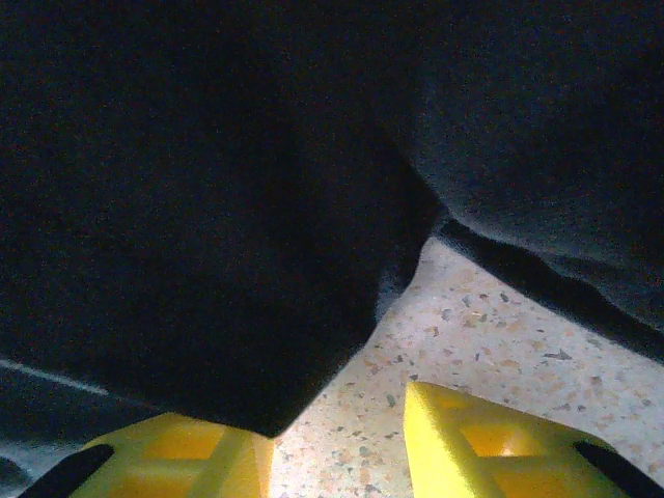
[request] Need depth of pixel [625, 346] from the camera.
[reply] 8.9 cm
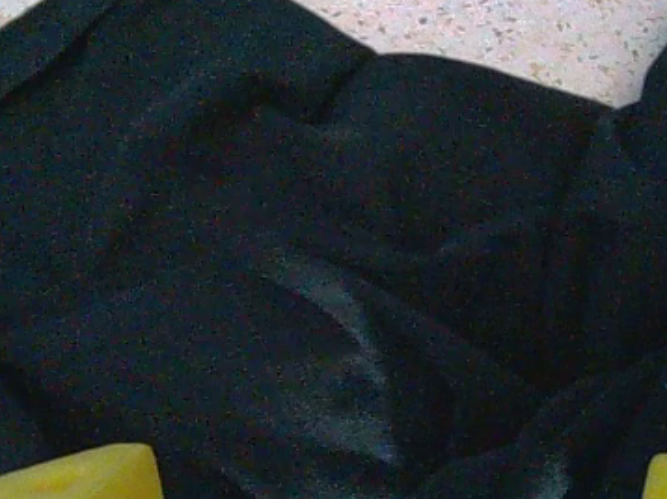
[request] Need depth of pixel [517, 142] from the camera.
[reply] 21.5 cm
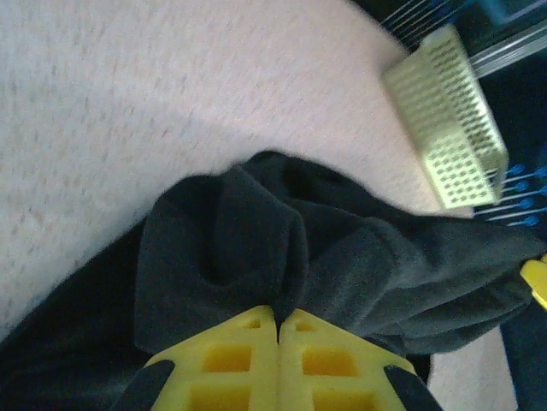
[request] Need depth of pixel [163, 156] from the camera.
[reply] 25.8 cm
